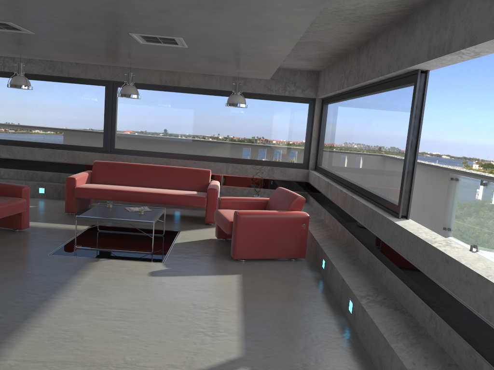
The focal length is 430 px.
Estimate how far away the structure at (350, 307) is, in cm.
408.6
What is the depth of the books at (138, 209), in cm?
630.2
